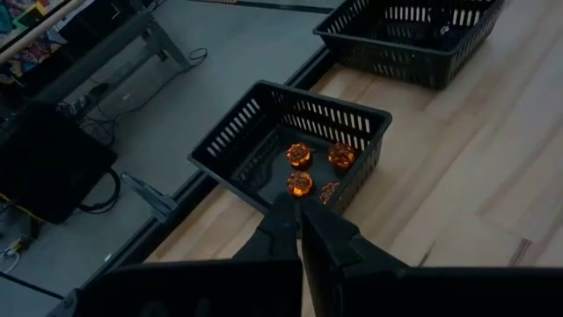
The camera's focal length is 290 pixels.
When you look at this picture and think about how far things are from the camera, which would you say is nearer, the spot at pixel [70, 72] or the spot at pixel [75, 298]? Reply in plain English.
The spot at pixel [75, 298] is closer to the camera.

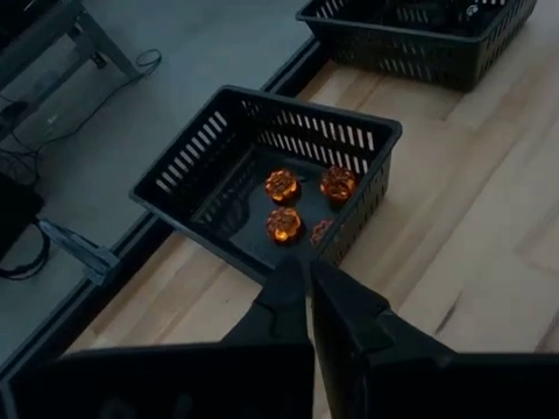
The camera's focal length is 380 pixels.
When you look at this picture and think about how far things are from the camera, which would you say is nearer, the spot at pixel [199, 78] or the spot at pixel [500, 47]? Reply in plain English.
The spot at pixel [500, 47] is closer to the camera.

